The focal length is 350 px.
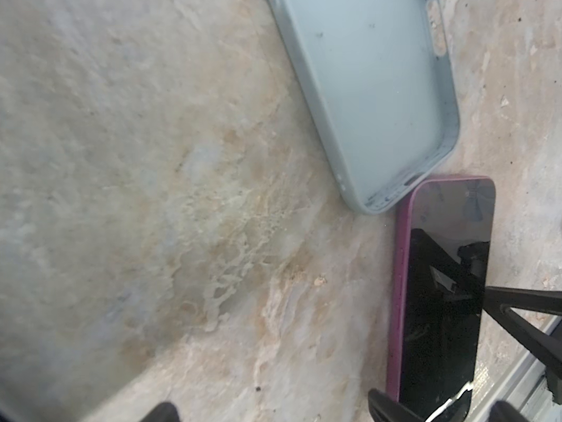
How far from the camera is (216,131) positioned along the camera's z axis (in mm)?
118

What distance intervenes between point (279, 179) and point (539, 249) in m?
0.229

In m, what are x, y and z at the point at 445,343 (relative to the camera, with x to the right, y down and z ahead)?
(0.091, 0.069, 0.183)

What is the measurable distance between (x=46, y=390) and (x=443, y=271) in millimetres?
164

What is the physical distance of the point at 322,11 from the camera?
0.426 ft

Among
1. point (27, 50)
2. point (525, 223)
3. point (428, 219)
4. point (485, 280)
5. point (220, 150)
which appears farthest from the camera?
point (525, 223)

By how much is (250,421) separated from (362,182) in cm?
10.0

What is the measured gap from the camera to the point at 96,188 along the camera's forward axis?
0.105 m

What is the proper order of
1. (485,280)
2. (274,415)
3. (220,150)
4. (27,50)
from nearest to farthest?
(27,50), (220,150), (274,415), (485,280)

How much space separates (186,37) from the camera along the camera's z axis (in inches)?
4.34

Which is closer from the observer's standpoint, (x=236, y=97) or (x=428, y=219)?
(x=236, y=97)

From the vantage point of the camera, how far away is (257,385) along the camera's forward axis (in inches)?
5.42

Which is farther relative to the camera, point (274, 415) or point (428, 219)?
point (428, 219)

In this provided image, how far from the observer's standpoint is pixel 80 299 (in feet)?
0.351

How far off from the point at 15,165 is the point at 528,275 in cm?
29.1

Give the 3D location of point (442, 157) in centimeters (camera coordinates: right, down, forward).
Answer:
(8.2, -2.5, 16.8)

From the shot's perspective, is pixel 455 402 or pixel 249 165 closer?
pixel 249 165

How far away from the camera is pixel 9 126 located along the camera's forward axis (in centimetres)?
9.5

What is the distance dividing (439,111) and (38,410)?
0.183 m

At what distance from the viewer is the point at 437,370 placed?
7.20 inches

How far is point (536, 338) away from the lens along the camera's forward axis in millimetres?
176

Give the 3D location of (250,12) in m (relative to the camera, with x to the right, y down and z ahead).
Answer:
(-0.009, -0.060, 0.118)
